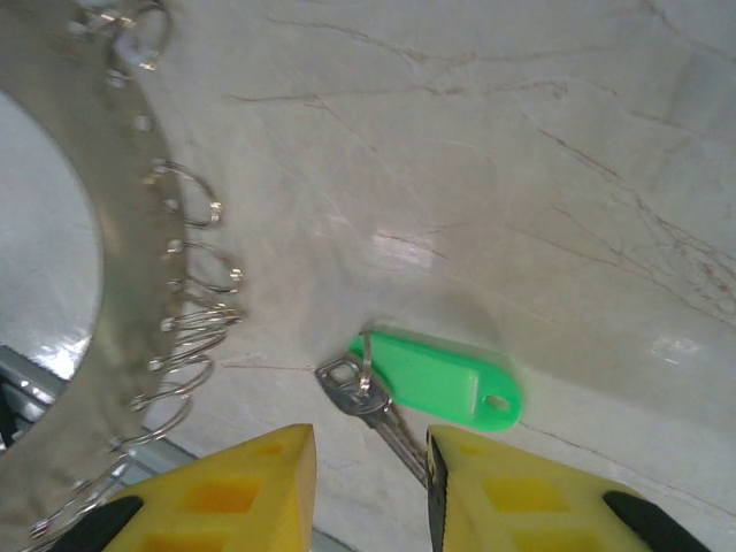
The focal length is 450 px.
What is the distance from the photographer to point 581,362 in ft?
0.33

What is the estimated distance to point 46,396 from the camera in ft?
0.83

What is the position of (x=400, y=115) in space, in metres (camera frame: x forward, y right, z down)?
(0.097, 0.008, -0.035)

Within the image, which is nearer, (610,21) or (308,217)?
(610,21)

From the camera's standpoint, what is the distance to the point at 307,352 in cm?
14.0

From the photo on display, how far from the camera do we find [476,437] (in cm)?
8.2

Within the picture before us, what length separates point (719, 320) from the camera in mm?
85

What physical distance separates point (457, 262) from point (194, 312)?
9.7 centimetres

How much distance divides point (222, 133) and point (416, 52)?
58 mm

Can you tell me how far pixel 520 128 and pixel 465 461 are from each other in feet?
0.20

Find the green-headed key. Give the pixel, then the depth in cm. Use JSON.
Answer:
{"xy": [443, 377], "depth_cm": 11.6}

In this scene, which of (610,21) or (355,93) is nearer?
(610,21)

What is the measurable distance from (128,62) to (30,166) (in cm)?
7.5

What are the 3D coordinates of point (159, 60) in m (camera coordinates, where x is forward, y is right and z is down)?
(0.120, -0.055, -0.058)

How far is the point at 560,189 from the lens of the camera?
8.8 cm

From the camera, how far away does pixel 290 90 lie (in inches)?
4.18

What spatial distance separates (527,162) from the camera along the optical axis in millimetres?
89

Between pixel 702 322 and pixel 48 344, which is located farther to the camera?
pixel 48 344
